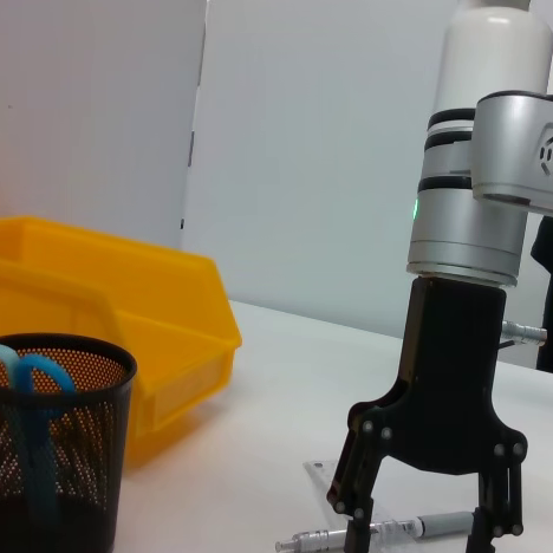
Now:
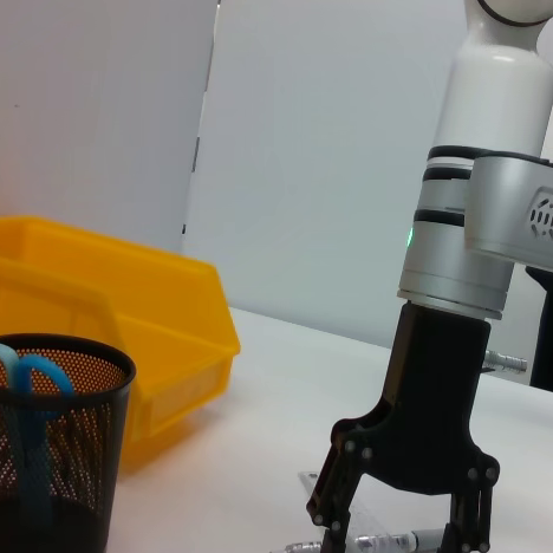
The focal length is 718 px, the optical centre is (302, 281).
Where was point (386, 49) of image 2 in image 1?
[379, 36]
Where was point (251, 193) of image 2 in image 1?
[247, 185]
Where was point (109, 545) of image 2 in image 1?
[117, 541]
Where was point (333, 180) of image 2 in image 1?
[330, 170]
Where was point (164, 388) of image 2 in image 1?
[167, 383]
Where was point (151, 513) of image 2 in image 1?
[158, 508]
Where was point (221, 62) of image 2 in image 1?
[213, 55]
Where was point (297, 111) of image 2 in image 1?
[291, 102]
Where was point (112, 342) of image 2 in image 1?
[113, 339]
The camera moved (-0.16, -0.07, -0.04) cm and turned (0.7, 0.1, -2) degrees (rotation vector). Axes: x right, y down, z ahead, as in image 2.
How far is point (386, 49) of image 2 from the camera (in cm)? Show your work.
Match in image 1: (379, 36)
Lens distortion: small
With the camera's turn undone = (379, 36) rotated by (-0.7, -0.1, 2) degrees = (386, 49)
Parallax in x = 386 - 386 = 0 px, too small to triangulate
Depth by eye ≈ 81.7 cm
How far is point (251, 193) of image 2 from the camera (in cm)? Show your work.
Match in image 1: (247, 185)
Lens distortion: small
With the camera's turn undone = (247, 185) rotated by (-0.7, -0.1, 2) degrees = (249, 192)
Parallax in x = 249 - 251 = -2 px, too small to triangulate
Depth by eye ≈ 87.8 cm
